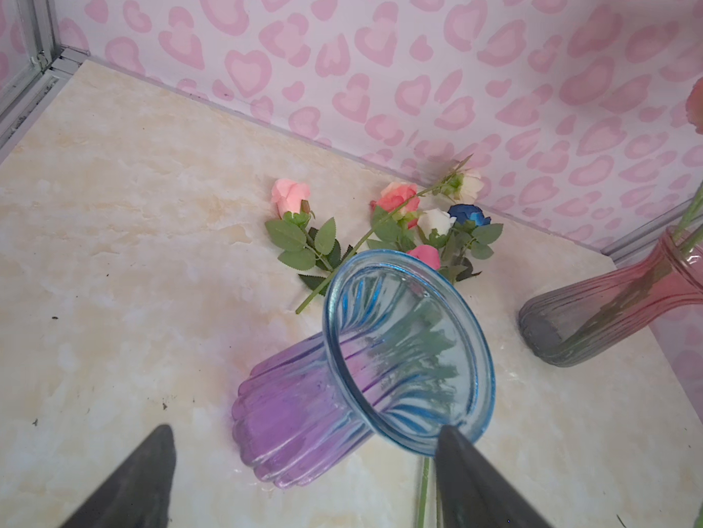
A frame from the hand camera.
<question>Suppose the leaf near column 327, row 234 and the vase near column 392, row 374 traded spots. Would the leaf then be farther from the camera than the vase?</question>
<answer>No</answer>
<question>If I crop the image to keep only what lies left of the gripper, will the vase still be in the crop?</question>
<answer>No</answer>
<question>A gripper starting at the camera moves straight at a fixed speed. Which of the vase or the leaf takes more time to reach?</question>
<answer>The leaf</answer>
